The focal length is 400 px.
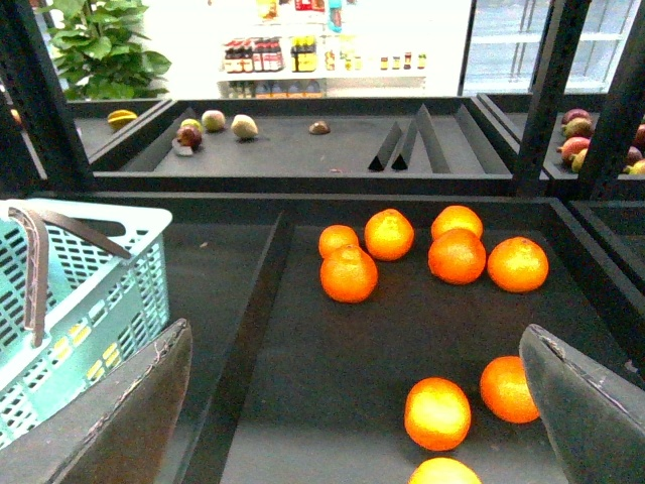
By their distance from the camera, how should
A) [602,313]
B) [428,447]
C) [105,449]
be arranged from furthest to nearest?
[602,313] > [428,447] > [105,449]

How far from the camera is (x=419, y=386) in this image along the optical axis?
0.496m

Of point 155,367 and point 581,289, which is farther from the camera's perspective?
point 581,289

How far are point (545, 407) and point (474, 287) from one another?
0.664 metres

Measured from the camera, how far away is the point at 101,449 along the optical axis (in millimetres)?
65

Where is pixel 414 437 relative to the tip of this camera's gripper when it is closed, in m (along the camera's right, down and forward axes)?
(0.100, 0.200, 0.366)

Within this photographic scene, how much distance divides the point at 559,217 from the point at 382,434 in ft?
1.845

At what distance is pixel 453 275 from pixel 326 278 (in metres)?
0.221

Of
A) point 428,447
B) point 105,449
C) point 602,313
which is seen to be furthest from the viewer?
point 602,313

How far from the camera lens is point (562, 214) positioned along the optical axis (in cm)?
78.5

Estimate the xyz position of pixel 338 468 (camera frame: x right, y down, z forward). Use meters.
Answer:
(0.018, 0.261, 0.470)

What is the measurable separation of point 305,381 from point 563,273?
525 millimetres

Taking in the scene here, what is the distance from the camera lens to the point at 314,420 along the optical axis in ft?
1.722

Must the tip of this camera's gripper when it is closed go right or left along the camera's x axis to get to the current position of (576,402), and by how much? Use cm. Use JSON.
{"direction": "right", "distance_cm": 4.3}

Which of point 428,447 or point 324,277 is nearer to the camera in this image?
point 428,447

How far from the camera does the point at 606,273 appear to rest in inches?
25.07

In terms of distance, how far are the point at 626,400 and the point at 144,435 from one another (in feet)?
0.294

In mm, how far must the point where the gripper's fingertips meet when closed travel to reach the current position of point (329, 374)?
512

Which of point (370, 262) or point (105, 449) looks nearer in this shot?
point (105, 449)

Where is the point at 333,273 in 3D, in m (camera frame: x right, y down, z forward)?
(0.017, 0.045, 0.677)

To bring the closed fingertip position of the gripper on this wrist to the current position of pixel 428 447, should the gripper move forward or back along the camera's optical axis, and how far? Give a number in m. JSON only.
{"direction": "forward", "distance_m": 0.358}

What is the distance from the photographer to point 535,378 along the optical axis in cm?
9.4

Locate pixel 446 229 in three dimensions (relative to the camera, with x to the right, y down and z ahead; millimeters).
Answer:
(239, -34, 771)

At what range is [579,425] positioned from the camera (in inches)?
3.13

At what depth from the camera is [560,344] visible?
8.9 cm

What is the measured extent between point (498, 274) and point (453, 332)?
0.141 m

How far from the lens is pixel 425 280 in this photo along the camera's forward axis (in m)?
0.740
